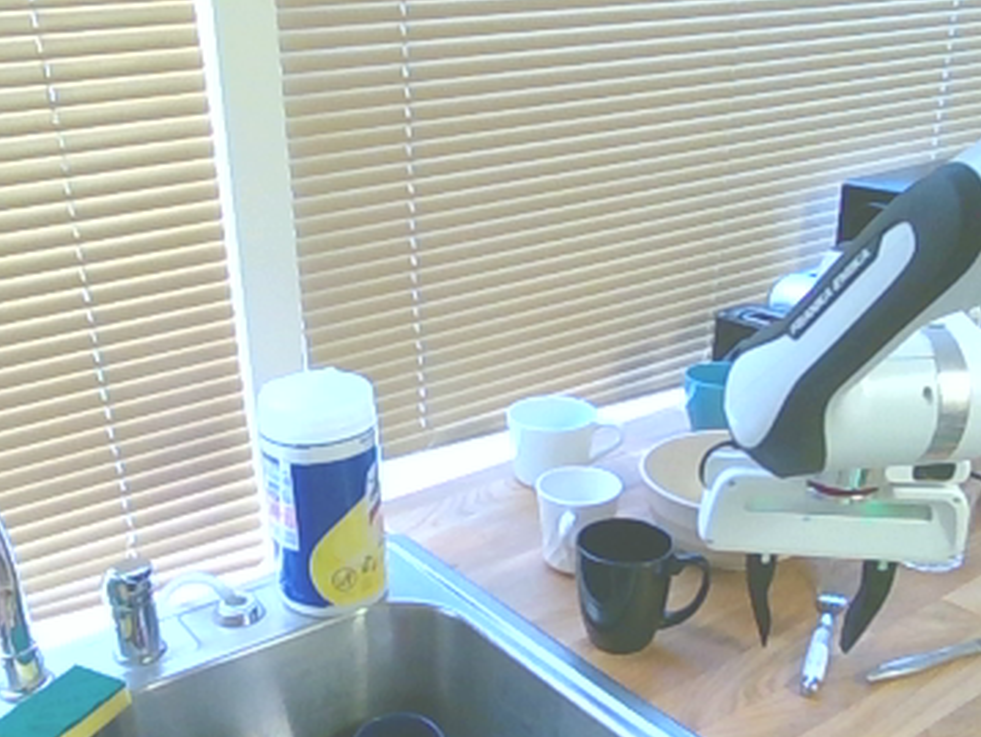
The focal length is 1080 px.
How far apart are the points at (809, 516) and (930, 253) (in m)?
0.34
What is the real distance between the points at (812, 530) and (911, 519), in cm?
7.2
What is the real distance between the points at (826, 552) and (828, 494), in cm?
6.0
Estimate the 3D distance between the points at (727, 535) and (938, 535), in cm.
15.6
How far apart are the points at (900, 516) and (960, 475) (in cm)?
5.8
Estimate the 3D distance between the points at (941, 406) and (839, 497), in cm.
16.2
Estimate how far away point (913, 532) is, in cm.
84.0
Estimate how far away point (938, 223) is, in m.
0.54
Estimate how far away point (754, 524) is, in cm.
85.9
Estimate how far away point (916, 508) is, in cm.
83.3
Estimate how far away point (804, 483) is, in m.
0.84
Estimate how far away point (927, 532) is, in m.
0.84
